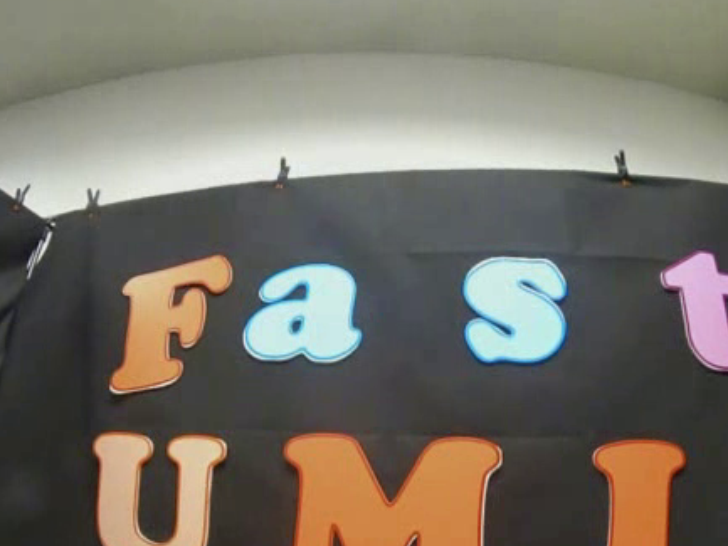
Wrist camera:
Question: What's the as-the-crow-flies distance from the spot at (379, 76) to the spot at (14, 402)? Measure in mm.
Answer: About 1892 mm.

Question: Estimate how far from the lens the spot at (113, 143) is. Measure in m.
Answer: Roughly 2.052 m.

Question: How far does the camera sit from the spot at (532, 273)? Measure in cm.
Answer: 104.5 cm.

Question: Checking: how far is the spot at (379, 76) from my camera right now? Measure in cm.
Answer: The camera is 218.6 cm from the spot at (379, 76).

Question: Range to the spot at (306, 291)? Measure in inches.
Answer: Roughly 43.6 in from the viewpoint.

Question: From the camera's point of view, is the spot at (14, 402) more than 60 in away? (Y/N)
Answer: N

